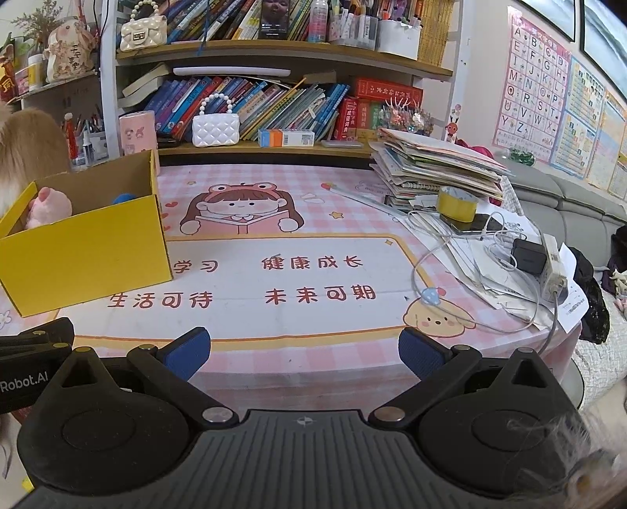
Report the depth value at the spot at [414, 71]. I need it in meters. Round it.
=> 0.71 m.
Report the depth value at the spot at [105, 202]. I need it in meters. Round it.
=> 0.43 m.
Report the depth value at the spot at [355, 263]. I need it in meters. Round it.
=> 0.42 m.
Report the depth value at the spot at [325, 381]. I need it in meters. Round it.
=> 0.27 m.
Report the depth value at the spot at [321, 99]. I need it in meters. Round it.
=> 0.74 m.
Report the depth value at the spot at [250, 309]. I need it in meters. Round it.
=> 0.33 m.
